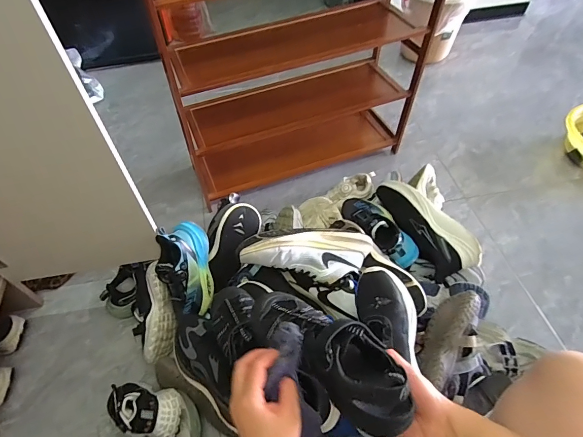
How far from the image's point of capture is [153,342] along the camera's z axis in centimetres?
76.3

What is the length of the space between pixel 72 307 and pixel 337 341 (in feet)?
2.694

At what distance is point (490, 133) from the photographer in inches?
50.08

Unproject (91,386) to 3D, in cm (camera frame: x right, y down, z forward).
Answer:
(-45.8, 38.5, 76.9)

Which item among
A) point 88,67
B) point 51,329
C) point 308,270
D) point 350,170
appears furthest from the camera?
point 88,67

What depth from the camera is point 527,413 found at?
16.86 inches

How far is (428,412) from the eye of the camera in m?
0.413

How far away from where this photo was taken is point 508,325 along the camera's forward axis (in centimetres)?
91.5

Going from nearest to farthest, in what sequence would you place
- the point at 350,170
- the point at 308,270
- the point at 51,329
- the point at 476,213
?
the point at 308,270 → the point at 51,329 → the point at 476,213 → the point at 350,170

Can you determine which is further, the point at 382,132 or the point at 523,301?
the point at 382,132

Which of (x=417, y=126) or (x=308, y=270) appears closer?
(x=308, y=270)

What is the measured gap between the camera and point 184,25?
64.32 inches

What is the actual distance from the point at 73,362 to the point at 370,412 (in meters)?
0.759

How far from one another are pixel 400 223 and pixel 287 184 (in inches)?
15.81

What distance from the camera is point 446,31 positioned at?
1.413m

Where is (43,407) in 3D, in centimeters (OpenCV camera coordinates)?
(-55.6, 42.4, 74.3)

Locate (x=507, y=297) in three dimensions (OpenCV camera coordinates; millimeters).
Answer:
(533, 200, 936)

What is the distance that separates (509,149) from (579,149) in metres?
0.174

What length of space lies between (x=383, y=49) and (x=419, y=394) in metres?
1.441

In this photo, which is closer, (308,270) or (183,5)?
(308,270)

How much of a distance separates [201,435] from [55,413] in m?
0.342

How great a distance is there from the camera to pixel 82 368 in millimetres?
800

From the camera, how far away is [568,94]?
4.950 feet
